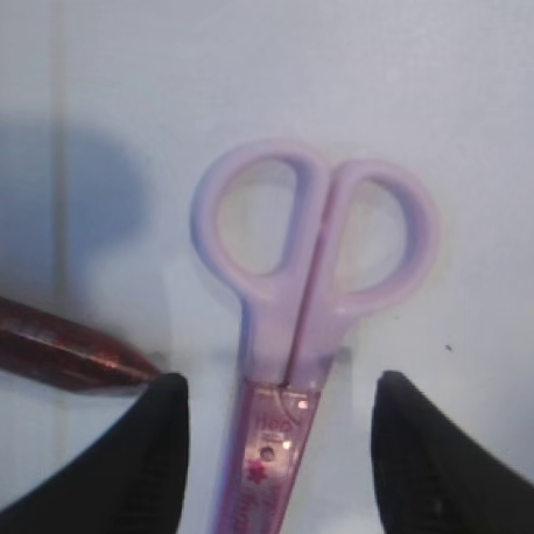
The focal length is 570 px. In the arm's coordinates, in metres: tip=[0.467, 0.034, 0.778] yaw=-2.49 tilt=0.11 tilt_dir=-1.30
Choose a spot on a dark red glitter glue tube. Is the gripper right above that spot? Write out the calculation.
Dark red glitter glue tube: at (14, 338)
Spot straight below the gripper: (279, 388)
Gap right in the picture ≈ -0.054 m
Gap up in the picture ≈ 0.016 m
Picture right, in the arm's axes = (cos(yaw), sin(yaw)) = (cos(-2.49), sin(-2.49)) = (-0.795, -0.606)
Picture up, in the arm's axes = (-sin(yaw), cos(yaw)) = (0.606, -0.795)
Move = gap right · picture right + gap up · picture up = -0.054 · (-0.795, -0.606) + 0.016 · (0.606, -0.795) = (0.053, 0.020) m
New position = tip + move = (0.467, 0.034) + (0.053, 0.020) = (0.520, 0.054) m
Distance to move = √(0.053² + 0.020²) = 0.057 m
Lined up (within 0.02 m)? 0.057 ≥ 0.02, so no
